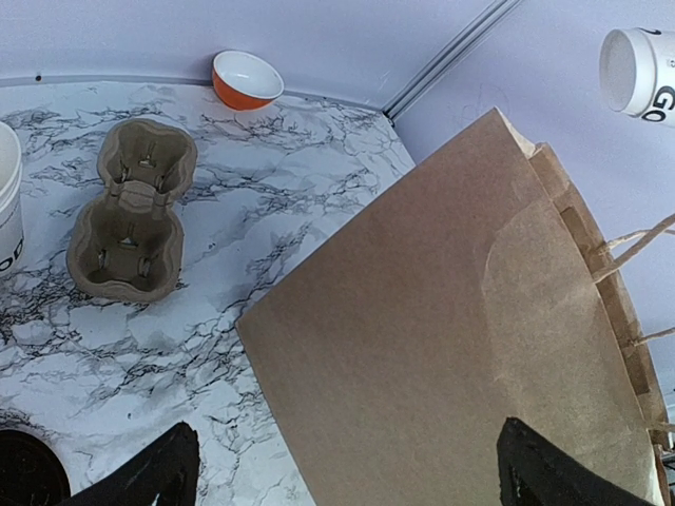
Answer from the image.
* **Euclidean distance to the brown pulp cup tray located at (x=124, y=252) from fingertips (m):** 0.311
